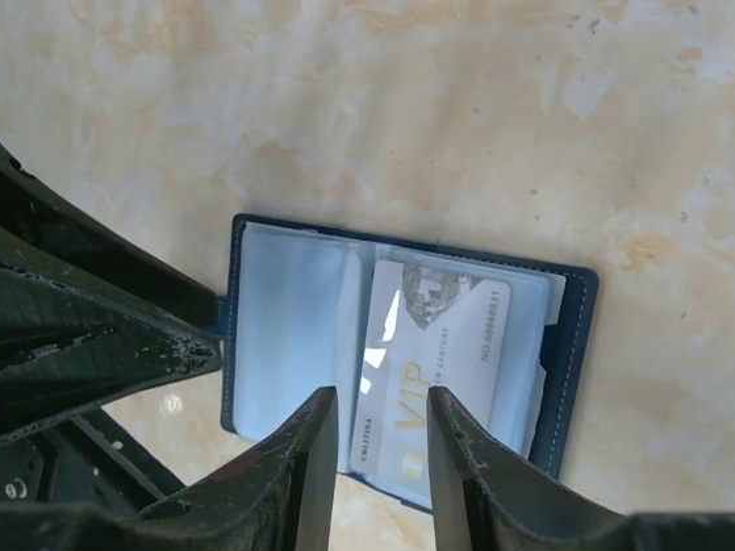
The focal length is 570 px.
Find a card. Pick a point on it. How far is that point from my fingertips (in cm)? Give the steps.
Where the fingertips would meet: at (382, 398), depth ≈ 14.9 cm
Card: at (437, 308), depth ≈ 20.9 cm
Forward = object depth - fingertip depth = 20.9 - 14.9 = 6.0 cm
Right of the fingertips ≈ 1.8 cm
Down from the fingertips ≈ -2.4 cm
Straight-line distance = √(forward² + right² + down²) = √(6.0² + 1.8² + (-2.4)²) = 6.7 cm
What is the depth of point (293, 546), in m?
0.081
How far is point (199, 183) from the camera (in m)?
0.268
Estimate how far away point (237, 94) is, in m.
0.250
